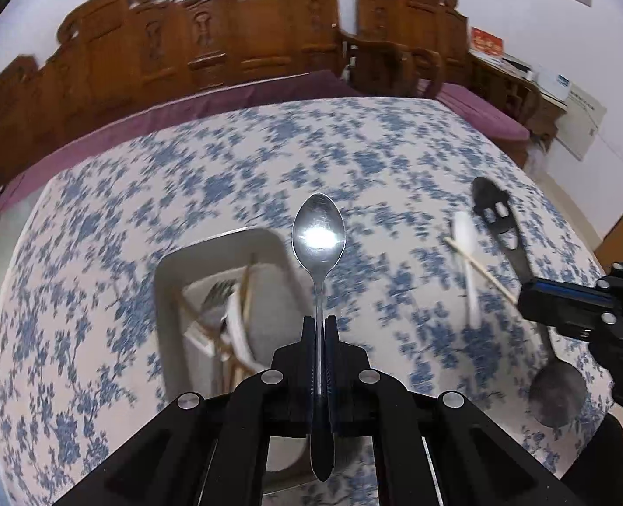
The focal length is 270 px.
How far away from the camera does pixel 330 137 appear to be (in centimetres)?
44.3

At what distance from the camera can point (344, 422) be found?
65 mm

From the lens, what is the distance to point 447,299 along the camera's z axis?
0.26 metres

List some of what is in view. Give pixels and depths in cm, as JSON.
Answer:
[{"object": "single chopstick", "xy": [482, 270], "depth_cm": 27.8}, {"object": "white plastic spoon", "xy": [465, 240], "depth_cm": 30.6}, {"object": "metal spoon", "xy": [319, 233], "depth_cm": 14.9}, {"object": "black slotted utensil", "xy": [491, 205], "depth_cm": 9.7}, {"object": "white rectangular container", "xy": [169, 284], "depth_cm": 23.2}]

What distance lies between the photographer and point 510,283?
0.885 ft

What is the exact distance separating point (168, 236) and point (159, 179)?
0.14 m

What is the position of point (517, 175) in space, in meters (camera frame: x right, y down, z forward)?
(0.426, -0.164, 0.421)

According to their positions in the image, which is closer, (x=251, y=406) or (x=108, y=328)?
(x=251, y=406)

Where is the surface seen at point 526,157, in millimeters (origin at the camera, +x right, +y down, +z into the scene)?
(1065, -485, 963)

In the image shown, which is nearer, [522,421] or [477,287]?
[522,421]

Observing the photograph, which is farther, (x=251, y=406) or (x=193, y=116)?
(x=193, y=116)

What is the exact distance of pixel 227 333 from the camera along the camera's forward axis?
0.701ft

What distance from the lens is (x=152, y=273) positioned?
0.27m

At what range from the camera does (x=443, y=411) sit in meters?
0.06

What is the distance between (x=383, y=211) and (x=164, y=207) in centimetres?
30.0

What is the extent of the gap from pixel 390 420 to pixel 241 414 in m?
0.04

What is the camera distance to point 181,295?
25.3 centimetres

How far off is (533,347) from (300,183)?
37.1 cm
